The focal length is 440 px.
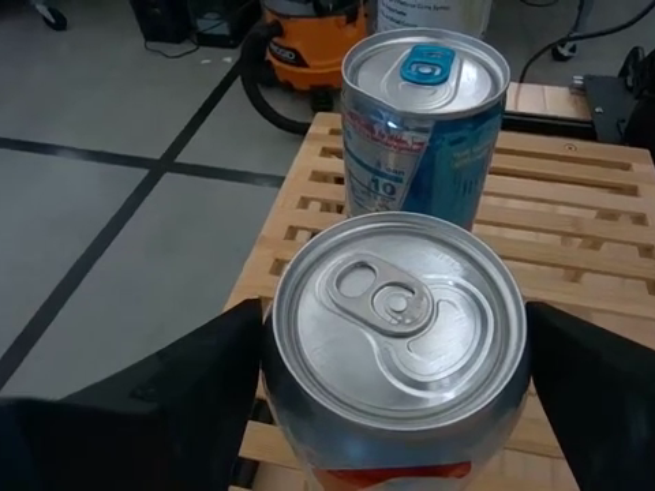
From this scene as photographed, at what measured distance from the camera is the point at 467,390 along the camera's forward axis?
85 millimetres

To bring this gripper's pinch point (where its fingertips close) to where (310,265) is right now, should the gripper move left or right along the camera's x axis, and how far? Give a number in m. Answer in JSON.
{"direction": "left", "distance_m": 0.023}

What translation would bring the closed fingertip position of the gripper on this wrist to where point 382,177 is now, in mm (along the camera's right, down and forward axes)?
(-2, -41, 30)

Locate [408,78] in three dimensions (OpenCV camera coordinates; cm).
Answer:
(2.5, -5.0, 13.2)

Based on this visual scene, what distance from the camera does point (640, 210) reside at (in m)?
0.267

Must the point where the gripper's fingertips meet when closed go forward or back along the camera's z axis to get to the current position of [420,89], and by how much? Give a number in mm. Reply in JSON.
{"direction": "forward", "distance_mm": 21}

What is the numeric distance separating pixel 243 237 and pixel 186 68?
4.597ft

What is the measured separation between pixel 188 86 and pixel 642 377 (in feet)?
8.706

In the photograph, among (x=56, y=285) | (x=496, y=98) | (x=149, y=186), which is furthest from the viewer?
(x=149, y=186)

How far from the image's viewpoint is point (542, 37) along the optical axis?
2562mm

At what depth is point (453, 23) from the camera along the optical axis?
20.2 cm

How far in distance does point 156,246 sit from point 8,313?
19.58 inches

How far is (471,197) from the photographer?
14.9 centimetres

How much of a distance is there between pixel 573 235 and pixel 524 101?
46.3cm

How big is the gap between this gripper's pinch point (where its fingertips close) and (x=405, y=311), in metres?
0.015

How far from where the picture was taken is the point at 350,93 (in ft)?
0.431

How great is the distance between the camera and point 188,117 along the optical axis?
2.243 metres

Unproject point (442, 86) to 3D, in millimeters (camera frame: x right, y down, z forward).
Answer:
(35, -48, 130)

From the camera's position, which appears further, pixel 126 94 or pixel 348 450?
pixel 126 94

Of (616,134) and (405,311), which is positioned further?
(616,134)

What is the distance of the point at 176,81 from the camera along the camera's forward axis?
2.483 meters

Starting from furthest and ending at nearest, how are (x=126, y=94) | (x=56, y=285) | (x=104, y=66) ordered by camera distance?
(x=104, y=66) → (x=126, y=94) → (x=56, y=285)

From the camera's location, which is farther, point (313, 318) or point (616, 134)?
point (616, 134)

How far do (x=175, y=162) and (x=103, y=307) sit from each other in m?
0.753

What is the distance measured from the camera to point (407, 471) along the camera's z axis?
87mm

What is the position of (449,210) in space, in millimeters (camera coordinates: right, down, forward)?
(42, -12, 147)

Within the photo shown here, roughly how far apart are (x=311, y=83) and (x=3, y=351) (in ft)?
5.446
